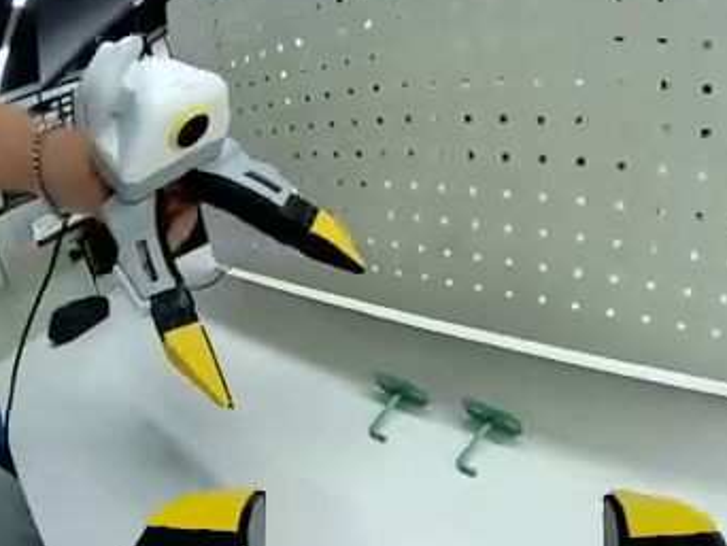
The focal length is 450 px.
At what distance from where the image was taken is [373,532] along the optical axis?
8.40 inches

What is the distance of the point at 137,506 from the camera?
9.67 inches

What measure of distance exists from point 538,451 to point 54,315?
0.583m

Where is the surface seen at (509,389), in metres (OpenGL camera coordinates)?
(0.102, -0.083, -0.299)

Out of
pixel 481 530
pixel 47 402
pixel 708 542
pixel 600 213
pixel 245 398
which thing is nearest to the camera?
pixel 708 542

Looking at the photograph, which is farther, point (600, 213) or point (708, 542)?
point (600, 213)

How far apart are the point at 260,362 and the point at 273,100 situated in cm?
24.1

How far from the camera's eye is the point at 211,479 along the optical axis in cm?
26.5

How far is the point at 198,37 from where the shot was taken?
0.438 m

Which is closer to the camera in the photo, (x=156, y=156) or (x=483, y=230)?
(x=156, y=156)

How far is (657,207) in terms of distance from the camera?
227 millimetres

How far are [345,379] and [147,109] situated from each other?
0.241 metres

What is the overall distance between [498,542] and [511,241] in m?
0.200

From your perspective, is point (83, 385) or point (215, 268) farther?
point (215, 268)

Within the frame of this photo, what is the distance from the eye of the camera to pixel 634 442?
22.6 cm

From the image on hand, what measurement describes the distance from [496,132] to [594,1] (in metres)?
0.111

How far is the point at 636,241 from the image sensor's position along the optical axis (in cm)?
24.4

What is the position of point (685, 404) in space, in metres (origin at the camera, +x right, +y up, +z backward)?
(0.217, -0.091, -0.240)

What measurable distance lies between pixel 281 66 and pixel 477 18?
0.639 ft

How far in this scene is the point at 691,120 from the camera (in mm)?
193

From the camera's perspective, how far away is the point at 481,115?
280 mm

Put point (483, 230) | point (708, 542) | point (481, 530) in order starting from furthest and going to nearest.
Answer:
point (483, 230) → point (481, 530) → point (708, 542)

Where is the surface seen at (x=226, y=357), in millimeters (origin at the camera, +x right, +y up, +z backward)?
(-129, -77, -401)
